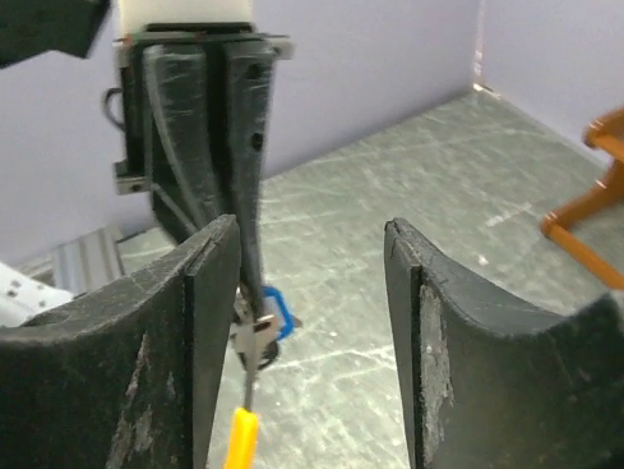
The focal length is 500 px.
how far sideways is the yellow-tagged key from the tool tip
A) 1.2 in right B) 1.2 in left
B) 1.2 in left
How far off is the yellow-tagged key from whoever took this picture?
A) 3.5 in B) 7.6 in
B) 7.6 in
